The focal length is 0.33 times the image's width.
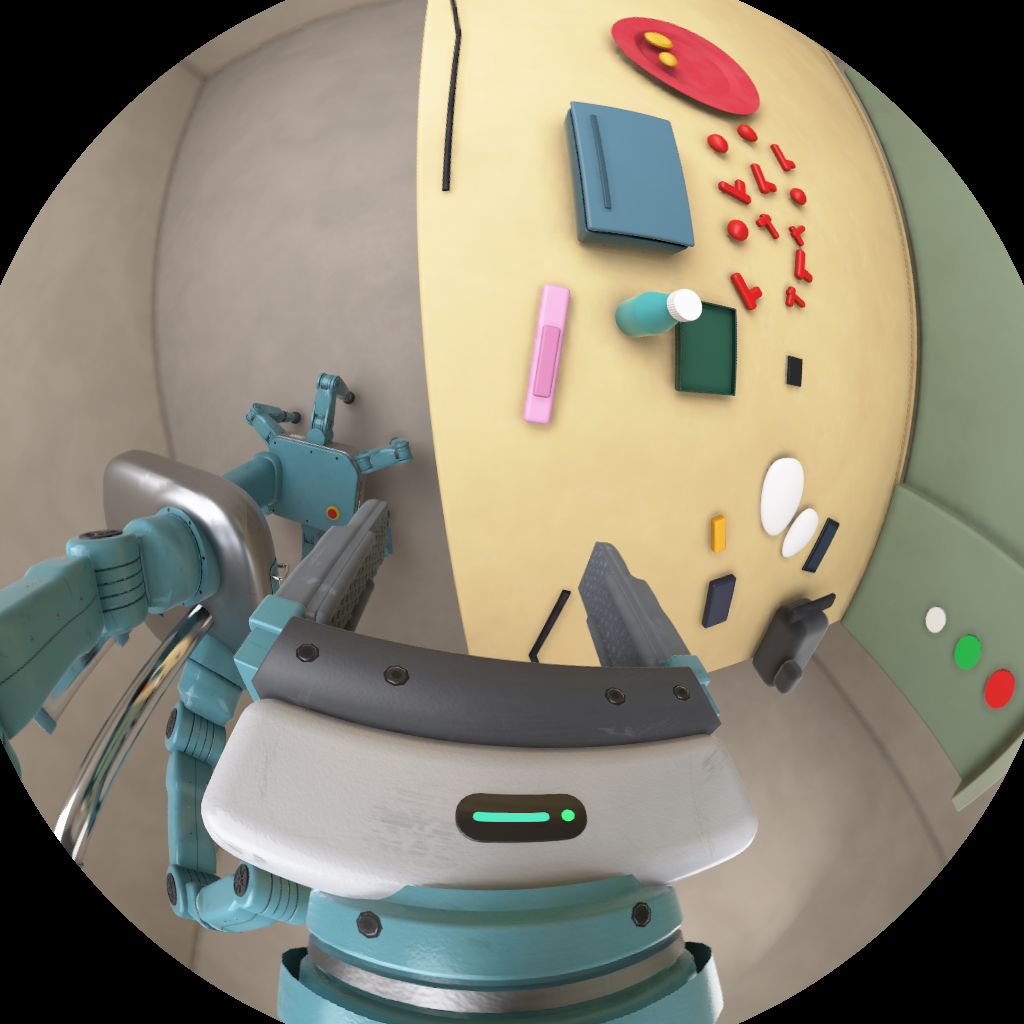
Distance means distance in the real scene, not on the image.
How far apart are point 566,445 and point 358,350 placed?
961mm

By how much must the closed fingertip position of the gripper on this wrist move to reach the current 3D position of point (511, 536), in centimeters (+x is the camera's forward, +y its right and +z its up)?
(33.8, 1.0, -1.9)

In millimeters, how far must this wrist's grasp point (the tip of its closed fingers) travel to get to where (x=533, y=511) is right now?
326

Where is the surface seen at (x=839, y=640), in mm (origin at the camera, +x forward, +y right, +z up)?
(1378, 2196, -862)

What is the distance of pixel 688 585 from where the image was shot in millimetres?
557

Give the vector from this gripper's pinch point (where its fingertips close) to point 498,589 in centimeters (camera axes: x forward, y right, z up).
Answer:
(37.6, -1.1, -10.7)

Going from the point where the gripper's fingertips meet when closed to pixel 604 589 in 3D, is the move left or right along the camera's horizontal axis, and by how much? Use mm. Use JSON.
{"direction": "right", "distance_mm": 48}

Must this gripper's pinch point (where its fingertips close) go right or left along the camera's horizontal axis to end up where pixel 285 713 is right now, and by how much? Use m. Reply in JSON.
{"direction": "left", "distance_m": 0.026}

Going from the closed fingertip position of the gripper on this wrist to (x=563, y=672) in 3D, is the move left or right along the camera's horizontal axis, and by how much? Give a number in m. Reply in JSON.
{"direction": "right", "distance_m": 0.021}

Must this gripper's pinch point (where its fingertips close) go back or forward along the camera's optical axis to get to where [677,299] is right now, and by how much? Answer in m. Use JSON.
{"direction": "forward", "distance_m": 0.089}

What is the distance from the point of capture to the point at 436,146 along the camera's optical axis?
0.248m

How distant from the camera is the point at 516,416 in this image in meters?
0.419

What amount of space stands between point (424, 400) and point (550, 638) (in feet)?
2.919

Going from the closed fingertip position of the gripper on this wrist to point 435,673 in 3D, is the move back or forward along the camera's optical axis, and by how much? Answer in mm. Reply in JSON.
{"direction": "back", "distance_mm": 95}

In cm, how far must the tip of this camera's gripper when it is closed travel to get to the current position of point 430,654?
9.2

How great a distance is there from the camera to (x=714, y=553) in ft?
1.746

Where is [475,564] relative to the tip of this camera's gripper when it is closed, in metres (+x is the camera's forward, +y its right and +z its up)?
(0.354, -0.045, -0.063)

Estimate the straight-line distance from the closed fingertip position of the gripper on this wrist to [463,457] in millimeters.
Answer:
303

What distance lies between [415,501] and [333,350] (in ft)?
2.149

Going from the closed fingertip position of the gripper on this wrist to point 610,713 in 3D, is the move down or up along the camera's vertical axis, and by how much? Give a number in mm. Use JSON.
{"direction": "down", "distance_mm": 22}
